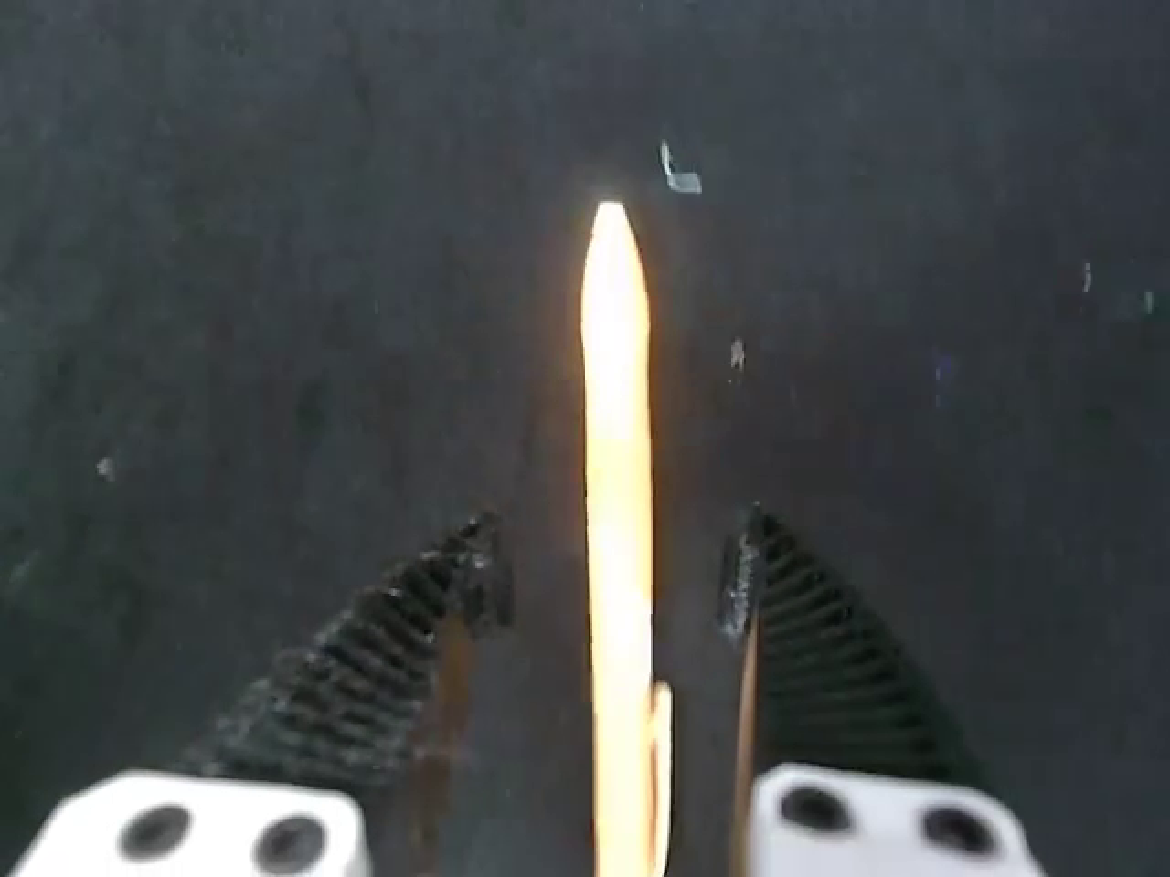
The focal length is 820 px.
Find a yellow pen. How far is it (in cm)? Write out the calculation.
Pixel: (616, 421)
Opposite edges: (587, 540), (651, 538)
Size in pixels = sqrt((651 - 587)^2 + (540 - 538)^2) = 64 px
Real size ≈ 1.1 cm
Depth = focal length * real size / size in pixels = 820 * 1.1 / 64 = 14.1 cm
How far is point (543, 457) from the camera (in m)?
0.146
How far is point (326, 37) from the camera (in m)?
0.127
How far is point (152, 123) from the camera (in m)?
0.129
